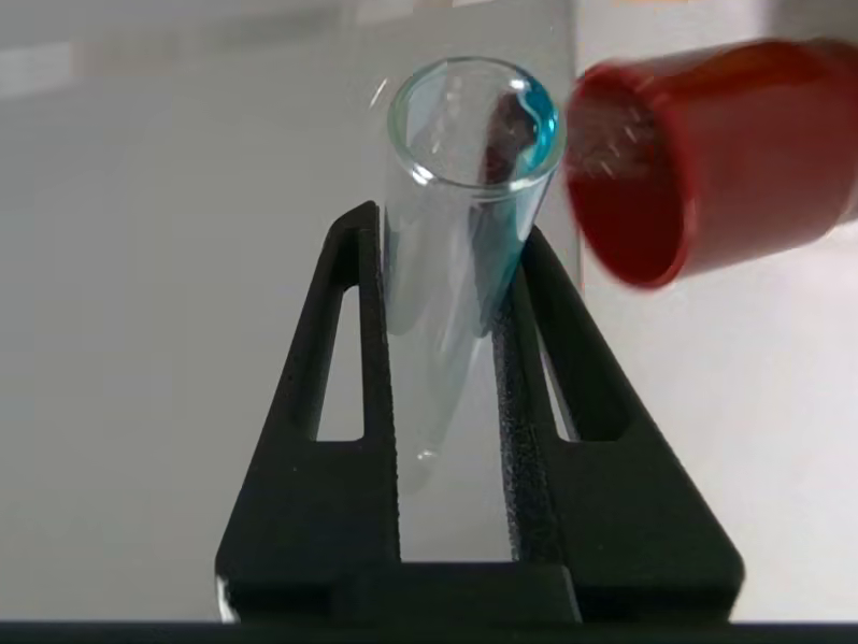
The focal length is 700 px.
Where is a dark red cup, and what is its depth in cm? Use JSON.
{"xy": [739, 142], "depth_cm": 21.7}
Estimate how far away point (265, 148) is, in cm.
39.9
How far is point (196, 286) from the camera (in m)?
0.415
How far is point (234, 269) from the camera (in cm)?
42.0
